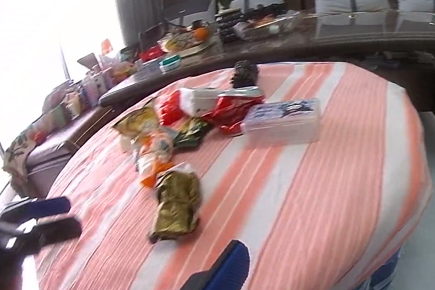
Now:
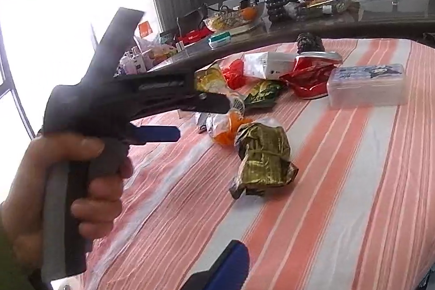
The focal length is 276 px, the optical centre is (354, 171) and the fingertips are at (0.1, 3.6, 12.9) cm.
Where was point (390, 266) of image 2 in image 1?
out of view
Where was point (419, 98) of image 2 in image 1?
[333, 134]
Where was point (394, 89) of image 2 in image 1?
[305, 127]
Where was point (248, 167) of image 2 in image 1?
[160, 216]
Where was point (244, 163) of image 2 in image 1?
[158, 211]
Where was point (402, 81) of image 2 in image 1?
[315, 118]
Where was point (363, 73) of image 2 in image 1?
[276, 111]
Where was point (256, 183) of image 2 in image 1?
[166, 231]
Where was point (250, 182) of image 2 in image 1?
[161, 230]
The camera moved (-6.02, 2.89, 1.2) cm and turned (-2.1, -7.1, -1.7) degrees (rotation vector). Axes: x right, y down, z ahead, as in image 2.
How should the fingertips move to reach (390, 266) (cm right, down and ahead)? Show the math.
Match in image 1: out of view, so can't triangulate
Depth by eye ≈ 15.5 cm
Right of the camera ≈ 2.2 cm
Down from the camera ≈ 5.5 cm
Offset = (right, down, depth) − fingertips = (2.2, 5.5, 15.5) − (0.1, 3.6, 12.9) = (2.1, 1.9, 2.6) cm
Between the fingers? no
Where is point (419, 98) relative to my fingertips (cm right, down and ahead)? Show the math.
Match in image 1: (333, 134)
Lens distortion: too large to triangulate
Depth by eye ≈ 31.1 cm
Right of the camera ≈ 7.7 cm
Down from the camera ≈ -8.6 cm
Offset = (right, down, depth) − fingertips = (7.7, -8.6, 31.1) − (0.1, 3.6, 12.9) = (7.6, -12.2, 18.2) cm
Between the fingers? no
